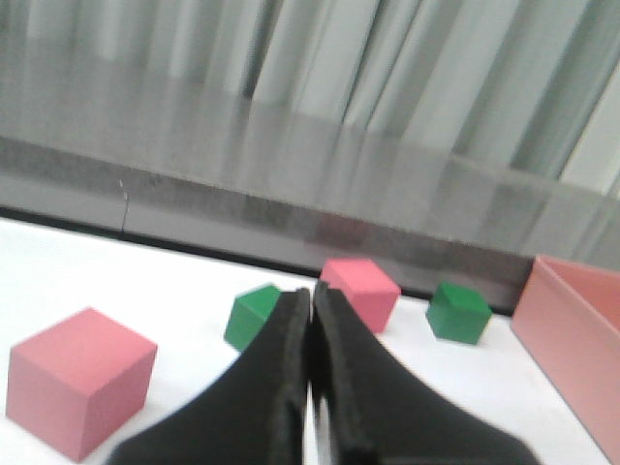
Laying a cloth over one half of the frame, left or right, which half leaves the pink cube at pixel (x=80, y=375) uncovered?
right
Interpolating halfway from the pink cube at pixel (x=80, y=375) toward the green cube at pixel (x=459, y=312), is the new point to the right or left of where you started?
right
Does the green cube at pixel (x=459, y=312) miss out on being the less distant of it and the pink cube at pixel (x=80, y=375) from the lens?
yes
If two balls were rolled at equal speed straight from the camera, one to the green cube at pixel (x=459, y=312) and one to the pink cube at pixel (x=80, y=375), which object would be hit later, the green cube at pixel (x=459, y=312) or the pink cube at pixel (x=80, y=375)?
the green cube
